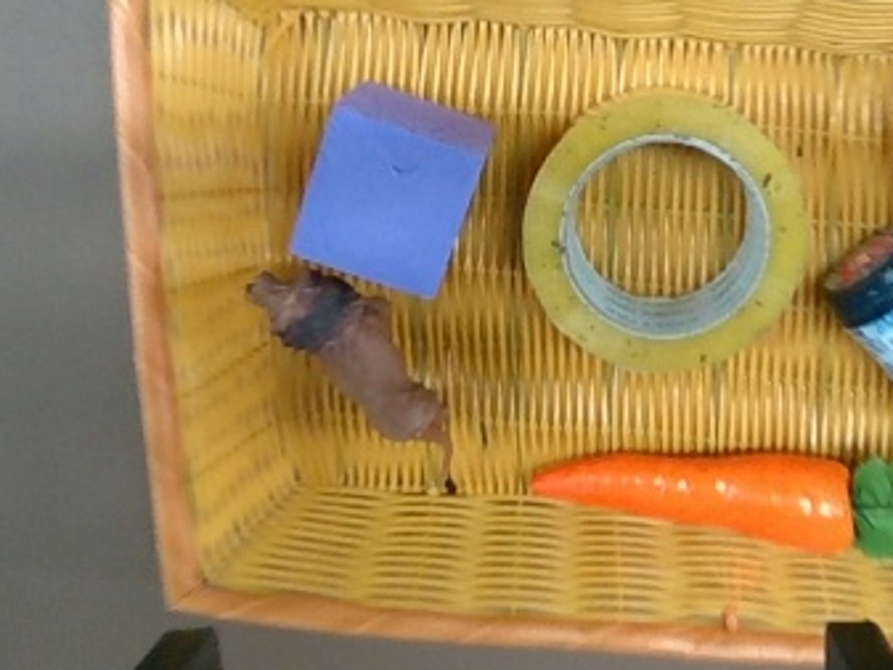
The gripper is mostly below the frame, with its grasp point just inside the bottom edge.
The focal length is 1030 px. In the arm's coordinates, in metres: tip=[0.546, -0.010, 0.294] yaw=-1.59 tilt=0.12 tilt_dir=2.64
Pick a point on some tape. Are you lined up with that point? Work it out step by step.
Tape: at (690, 329)
Going straight down, the gripper lands at: (599, 253)
Offset right in the image ≈ 0.038 m
Offset up in the image ≈ -0.022 m
Image right, in the arm's axes = (cos(yaw), sin(yaw)) = (cos(-1.59), sin(-1.59)) = (-0.019, -1.000)
Image up, in the arm's axes = (-sin(yaw), cos(yaw)) = (1.000, -0.019)
Move = offset right × image right + offset up × image up = 0.038 × (-0.019, -1.000) + (-0.022) × (1.000, -0.019) = (-0.023, -0.038) m
New position = tip + move = (0.546, -0.010) + (-0.023, -0.038) = (0.523, -0.048) m
Distance to move = √((-0.023)² + (-0.038)²) = 0.044 m
Lined up (within 0.02 m)? 0.044 ≥ 0.02, so no
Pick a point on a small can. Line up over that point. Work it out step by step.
Small can: at (891, 289)
Going straight down, the gripper lands at: (599, 253)
Offset right in the image ≈ 0.118 m
Offset up in the image ≈ -0.006 m
Image right, in the arm's axes = (cos(yaw), sin(yaw)) = (cos(-1.59), sin(-1.59)) = (-0.019, -1.000)
Image up, in the arm's axes = (-sin(yaw), cos(yaw)) = (1.000, -0.019)
Move = offset right × image right + offset up × image up = 0.118 × (-0.019, -1.000) + (-0.006) × (1.000, -0.019) = (-0.008, -0.118) m
New position = tip + move = (0.546, -0.010) + (-0.008, -0.118) = (0.538, -0.128) m
Distance to move = √((-0.008)² + (-0.118)²) = 0.118 m
Already lined up (within 0.02 m)? 0.118 ≥ 0.02, so no
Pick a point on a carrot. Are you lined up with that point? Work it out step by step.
Carrot: at (785, 499)
Going straight down, the gripper lands at: (599, 253)
Offset right in the image ≈ 0.081 m
Offset up in the image ≈ -0.101 m
Image right, in the arm's axes = (cos(yaw), sin(yaw)) = (cos(-1.59), sin(-1.59)) = (-0.019, -1.000)
Image up, in the arm's axes = (-sin(yaw), cos(yaw)) = (1.000, -0.019)
Move = offset right × image right + offset up × image up = 0.081 × (-0.019, -1.000) + (-0.101) × (1.000, -0.019) = (-0.103, -0.079) m
New position = tip + move = (0.546, -0.010) + (-0.103, -0.079) = (0.443, -0.089) m
Distance to move = √((-0.103)² + (-0.079)²) = 0.130 m
Lined up (within 0.02 m)? 0.130 ≥ 0.02, so no
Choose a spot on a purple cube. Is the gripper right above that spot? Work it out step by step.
Purple cube: at (404, 157)
Going straight down, the gripper lands at: (599, 253)
Offset right in the image ≈ -0.069 m
Offset up in the image ≈ 0.051 m
Image right, in the arm's axes = (cos(yaw), sin(yaw)) = (cos(-1.59), sin(-1.59)) = (-0.019, -1.000)
Image up, in the arm's axes = (-sin(yaw), cos(yaw)) = (1.000, -0.019)
Move = offset right × image right + offset up × image up = -0.069 × (-0.019, -1.000) + 0.051 × (1.000, -0.019) = (0.052, 0.068) m
New position = tip + move = (0.546, -0.010) + (0.052, 0.068) = (0.598, 0.058) m
Distance to move = √(0.052² + 0.068²) = 0.086 m
Lined up (within 0.02 m)? 0.086 ≥ 0.02, so no
